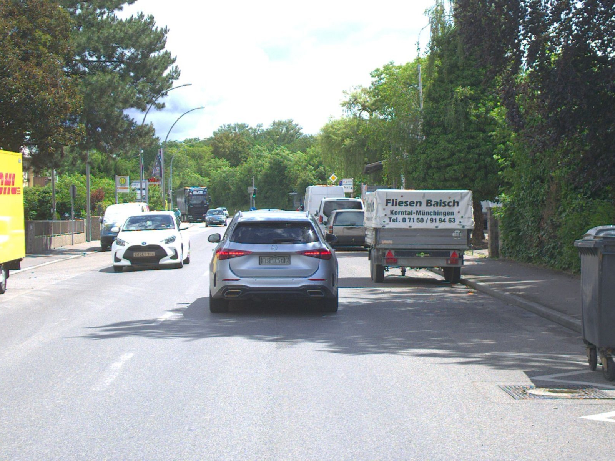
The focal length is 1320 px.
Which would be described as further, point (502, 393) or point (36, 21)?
point (36, 21)

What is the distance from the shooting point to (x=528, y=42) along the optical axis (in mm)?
20960

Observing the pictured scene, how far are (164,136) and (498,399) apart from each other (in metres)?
42.6

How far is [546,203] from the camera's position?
2848cm

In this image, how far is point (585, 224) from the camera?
24.8 meters

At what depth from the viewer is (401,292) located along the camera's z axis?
75.9ft

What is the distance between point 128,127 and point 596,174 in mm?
31396

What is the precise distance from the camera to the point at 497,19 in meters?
19.9

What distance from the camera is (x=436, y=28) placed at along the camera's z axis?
43.3 metres

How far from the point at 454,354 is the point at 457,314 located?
16.9ft

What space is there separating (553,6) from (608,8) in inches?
46.9

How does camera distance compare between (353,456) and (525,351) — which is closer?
(353,456)

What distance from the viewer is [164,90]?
49.8 metres

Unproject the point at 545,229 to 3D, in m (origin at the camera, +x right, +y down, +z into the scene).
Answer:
(5.24, -0.02, 29.09)

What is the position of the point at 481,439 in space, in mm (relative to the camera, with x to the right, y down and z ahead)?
(1146, 1365, 8691)

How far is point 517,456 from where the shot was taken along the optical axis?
8.13 m

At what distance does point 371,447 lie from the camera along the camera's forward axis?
27.7 ft

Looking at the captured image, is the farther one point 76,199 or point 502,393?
point 76,199

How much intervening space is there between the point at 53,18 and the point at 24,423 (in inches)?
1418

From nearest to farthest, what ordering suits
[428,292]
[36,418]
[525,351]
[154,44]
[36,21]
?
[36,418] → [525,351] → [428,292] → [36,21] → [154,44]

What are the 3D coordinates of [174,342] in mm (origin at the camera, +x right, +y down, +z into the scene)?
(-1504, 1256, 14884)

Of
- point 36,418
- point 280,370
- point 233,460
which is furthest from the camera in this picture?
point 280,370

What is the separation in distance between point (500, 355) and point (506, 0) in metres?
6.89
